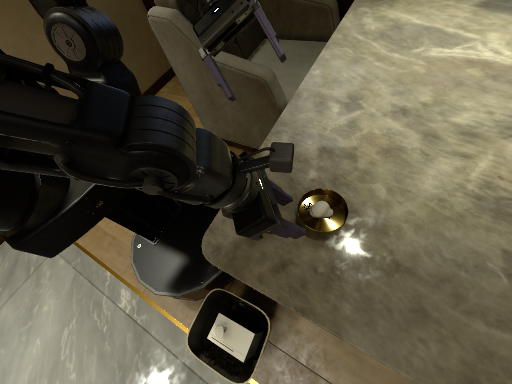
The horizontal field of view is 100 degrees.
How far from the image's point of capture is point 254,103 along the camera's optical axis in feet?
3.659

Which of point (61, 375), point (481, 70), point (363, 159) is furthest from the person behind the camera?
point (61, 375)

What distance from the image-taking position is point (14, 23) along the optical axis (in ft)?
4.393

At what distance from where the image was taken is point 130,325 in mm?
1149

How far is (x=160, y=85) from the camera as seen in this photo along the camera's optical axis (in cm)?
230.7

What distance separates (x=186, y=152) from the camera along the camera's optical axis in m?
0.171

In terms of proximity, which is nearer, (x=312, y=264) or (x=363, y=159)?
(x=312, y=264)

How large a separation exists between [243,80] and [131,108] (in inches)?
38.45

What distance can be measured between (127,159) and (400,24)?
1084 millimetres

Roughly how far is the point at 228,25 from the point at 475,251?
2.027ft

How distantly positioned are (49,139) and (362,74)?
0.813 m

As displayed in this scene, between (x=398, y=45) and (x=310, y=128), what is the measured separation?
0.478 meters

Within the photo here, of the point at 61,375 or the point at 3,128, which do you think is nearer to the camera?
the point at 3,128

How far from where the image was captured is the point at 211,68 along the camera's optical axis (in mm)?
430

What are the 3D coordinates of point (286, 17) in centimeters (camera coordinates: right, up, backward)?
(19.4, 111.1, -136.0)

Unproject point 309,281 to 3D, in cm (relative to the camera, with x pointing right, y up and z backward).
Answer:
(10.4, -17.4, -41.5)

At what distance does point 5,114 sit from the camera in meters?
0.120

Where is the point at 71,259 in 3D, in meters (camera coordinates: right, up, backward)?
(-1.237, -0.453, -1.432)

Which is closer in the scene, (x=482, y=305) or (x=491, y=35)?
(x=482, y=305)

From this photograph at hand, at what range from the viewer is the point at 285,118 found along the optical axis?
657mm

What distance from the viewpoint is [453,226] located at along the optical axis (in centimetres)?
41.7

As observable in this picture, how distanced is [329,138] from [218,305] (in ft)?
2.795

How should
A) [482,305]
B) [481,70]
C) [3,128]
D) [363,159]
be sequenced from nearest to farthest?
[3,128] → [482,305] → [363,159] → [481,70]
